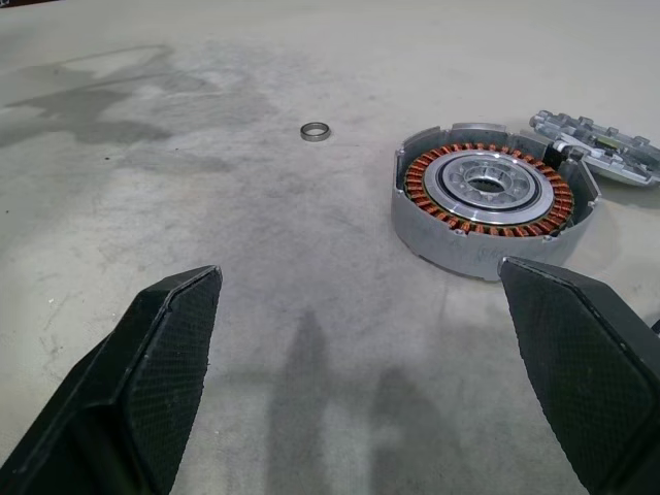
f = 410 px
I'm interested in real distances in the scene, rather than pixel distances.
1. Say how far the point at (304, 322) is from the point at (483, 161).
0.126 m
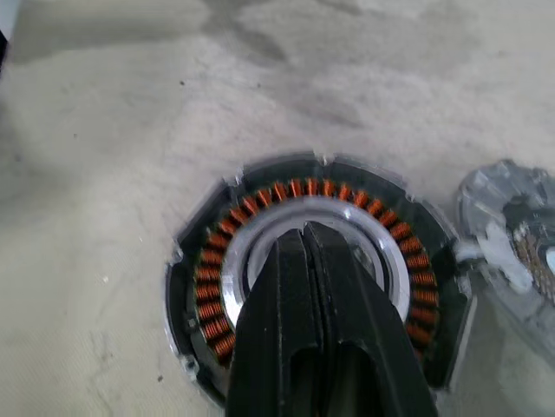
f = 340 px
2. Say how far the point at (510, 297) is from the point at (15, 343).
0.160 m
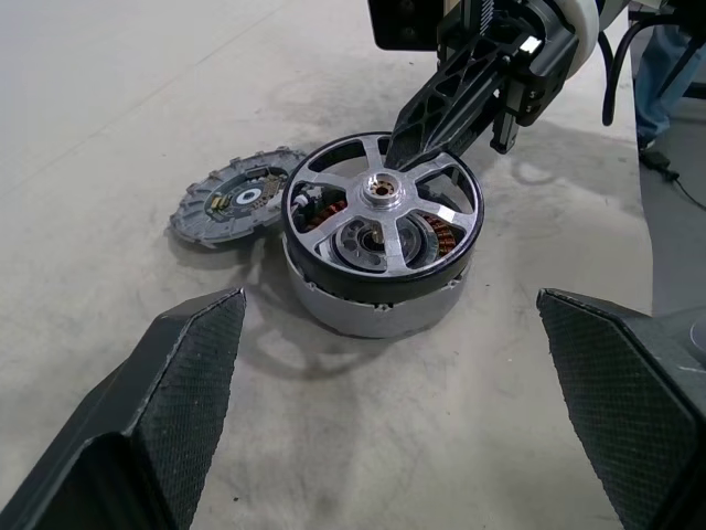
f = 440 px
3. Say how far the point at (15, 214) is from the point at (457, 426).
0.278 m
